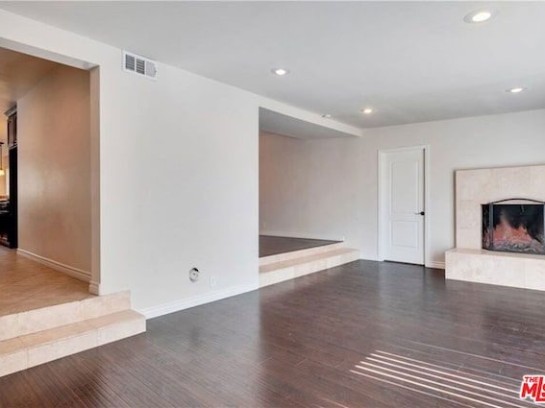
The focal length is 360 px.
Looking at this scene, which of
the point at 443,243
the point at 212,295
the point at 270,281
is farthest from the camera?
the point at 443,243

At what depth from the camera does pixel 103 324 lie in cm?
312

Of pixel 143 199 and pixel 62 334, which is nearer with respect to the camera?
pixel 62 334

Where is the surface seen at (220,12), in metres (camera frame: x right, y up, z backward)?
(-0.40, 1.47, -2.77)

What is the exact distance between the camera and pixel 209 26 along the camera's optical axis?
2989mm

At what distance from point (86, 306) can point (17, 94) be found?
394 cm

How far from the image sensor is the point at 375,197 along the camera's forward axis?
291 inches

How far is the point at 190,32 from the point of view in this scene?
3100 mm

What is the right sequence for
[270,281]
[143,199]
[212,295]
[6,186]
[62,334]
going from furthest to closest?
[6,186], [270,281], [212,295], [143,199], [62,334]

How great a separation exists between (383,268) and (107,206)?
499 cm

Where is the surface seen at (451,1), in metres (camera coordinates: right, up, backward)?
(1.28, 1.45, -2.65)

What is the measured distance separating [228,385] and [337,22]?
9.34ft

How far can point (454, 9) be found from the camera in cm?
276

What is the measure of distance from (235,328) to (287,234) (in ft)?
17.1

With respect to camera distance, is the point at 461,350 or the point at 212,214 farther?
the point at 212,214

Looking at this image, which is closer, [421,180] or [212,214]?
[212,214]

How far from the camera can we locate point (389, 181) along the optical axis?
24.2ft

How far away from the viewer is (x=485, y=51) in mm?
3577

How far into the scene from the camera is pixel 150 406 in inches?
85.4

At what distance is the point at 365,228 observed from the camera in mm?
7549

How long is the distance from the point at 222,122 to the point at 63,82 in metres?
1.99

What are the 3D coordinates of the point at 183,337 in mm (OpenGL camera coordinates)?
(-807, -1204, -3239)

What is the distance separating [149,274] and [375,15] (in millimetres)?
3158
